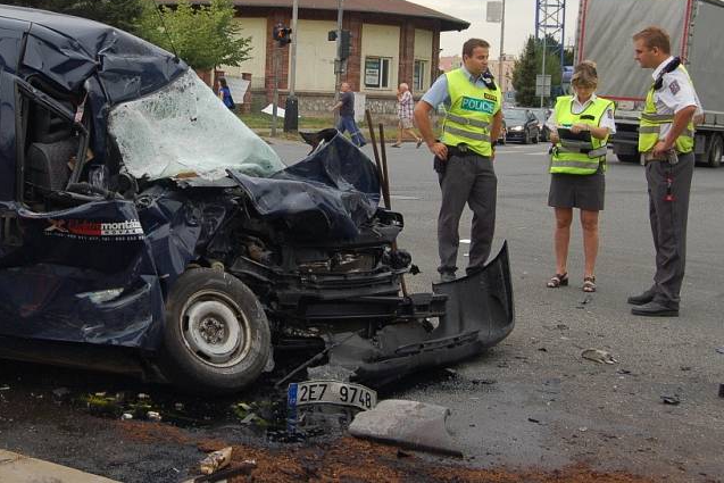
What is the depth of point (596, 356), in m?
6.602
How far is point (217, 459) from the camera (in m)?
4.406
